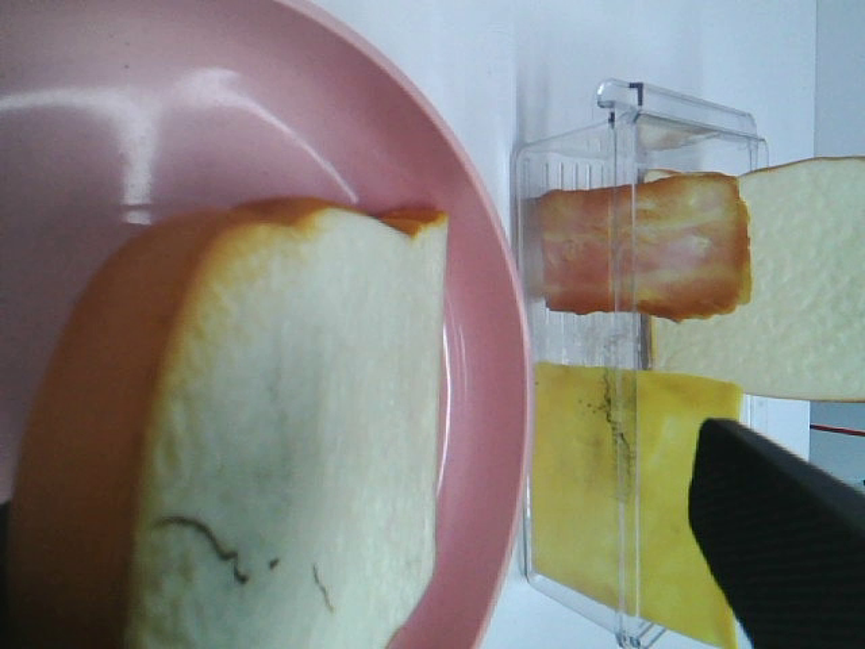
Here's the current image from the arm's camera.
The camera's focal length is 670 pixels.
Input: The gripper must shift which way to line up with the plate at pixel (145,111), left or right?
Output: For the plate, it's left.
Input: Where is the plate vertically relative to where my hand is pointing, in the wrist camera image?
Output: I'd say 0.058 metres up.
